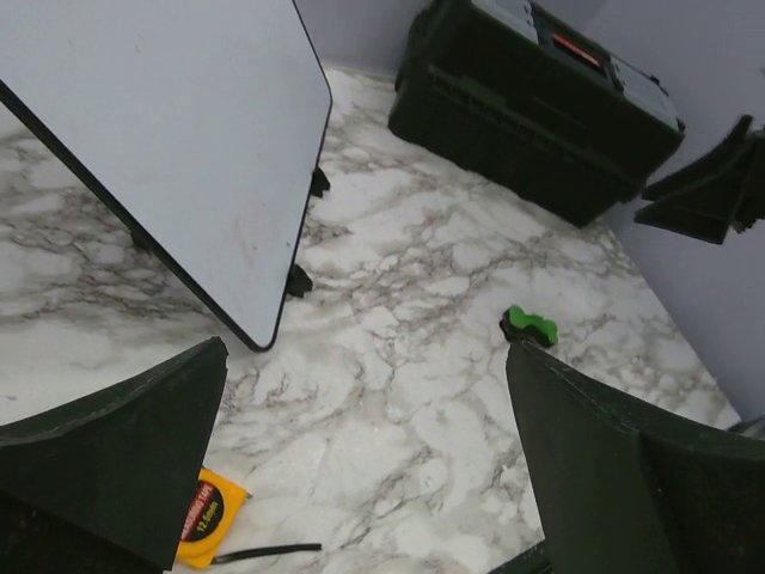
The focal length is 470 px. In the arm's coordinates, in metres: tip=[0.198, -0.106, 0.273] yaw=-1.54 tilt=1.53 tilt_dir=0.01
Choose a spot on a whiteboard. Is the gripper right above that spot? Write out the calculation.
Whiteboard: at (184, 108)
Going straight down, the gripper lands at: (223, 511)
Offset right in the image ≈ -0.101 m
Offset up in the image ≈ 0.232 m
Image right, in the arm's axes = (cos(yaw), sin(yaw)) = (cos(-1.54), sin(-1.54)) = (0.031, -1.000)
Image up, in the arm's axes = (-sin(yaw), cos(yaw)) = (1.000, 0.031)
Move = offset right × image right + offset up × image up = -0.101 × (0.031, -1.000) + 0.232 × (1.000, 0.031) = (0.229, 0.108) m
Goal = tip + move = (0.198, -0.106) + (0.229, 0.108) = (0.427, 0.002) m
Length of the move = √(0.229² + 0.108²) = 0.253 m
Lined up (within 0.02 m)? 0.253 ≥ 0.02, so no
